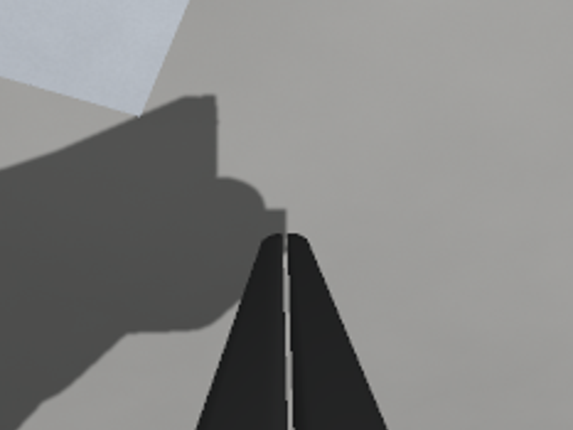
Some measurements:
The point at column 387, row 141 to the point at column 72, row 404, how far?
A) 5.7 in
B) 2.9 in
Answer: A)
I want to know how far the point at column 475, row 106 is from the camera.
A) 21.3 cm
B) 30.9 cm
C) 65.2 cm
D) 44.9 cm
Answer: A)
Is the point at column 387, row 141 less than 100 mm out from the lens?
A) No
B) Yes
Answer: A)
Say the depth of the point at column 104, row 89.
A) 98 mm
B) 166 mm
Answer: B)
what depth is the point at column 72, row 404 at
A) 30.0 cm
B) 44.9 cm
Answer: A)
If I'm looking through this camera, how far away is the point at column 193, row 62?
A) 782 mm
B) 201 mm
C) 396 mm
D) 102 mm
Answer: B)
